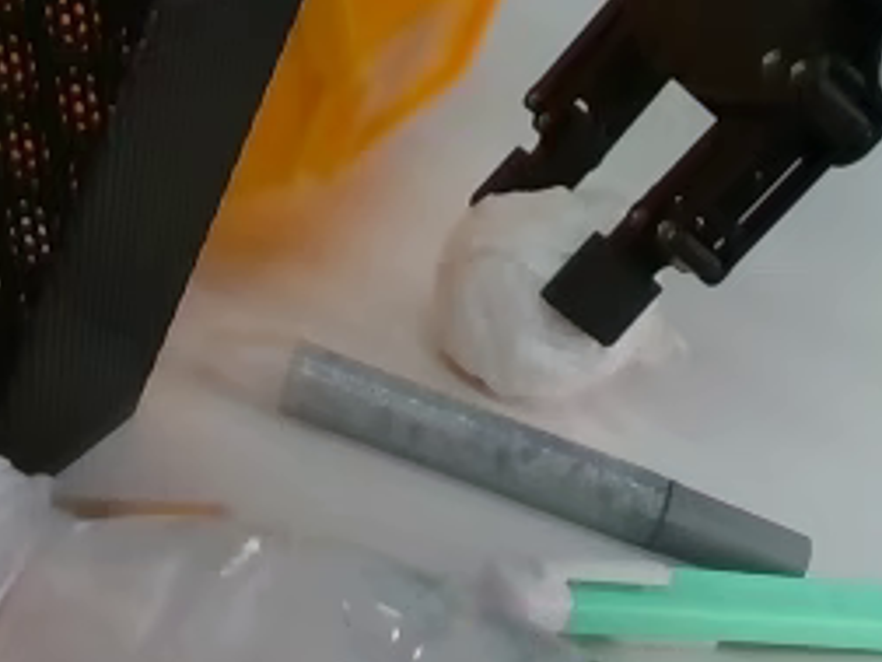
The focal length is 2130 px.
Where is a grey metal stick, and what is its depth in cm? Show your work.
Position in the image: (334, 394)
Edges: (287, 375), (804, 570)
Size in the image = √((804 - 287)² + (570 - 375)²) = 553 px
Physical size ≈ 11.2 cm
Depth = focal length × physical size / size in the image = 2130 × 11.2 / 553 = 43.1 cm
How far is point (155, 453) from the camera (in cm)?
39.0
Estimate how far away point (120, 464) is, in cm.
38.2
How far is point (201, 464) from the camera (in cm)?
39.3
